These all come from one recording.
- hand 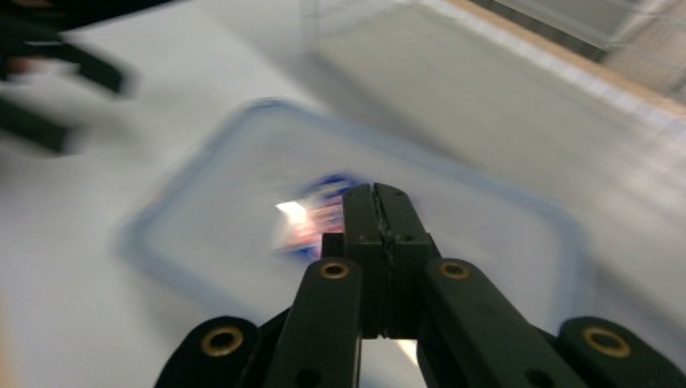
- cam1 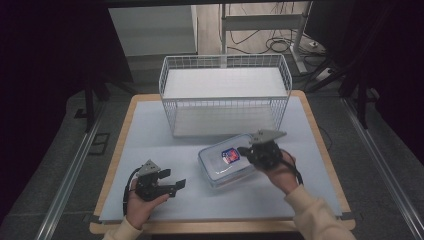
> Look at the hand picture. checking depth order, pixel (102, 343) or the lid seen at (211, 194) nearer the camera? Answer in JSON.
{"value": "pixel (102, 343)"}
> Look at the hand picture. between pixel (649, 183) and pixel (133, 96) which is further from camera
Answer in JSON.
{"value": "pixel (133, 96)"}
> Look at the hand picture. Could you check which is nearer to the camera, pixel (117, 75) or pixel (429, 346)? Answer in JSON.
{"value": "pixel (429, 346)"}
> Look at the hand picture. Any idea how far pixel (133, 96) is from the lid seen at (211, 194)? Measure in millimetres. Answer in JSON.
{"value_mm": 137}
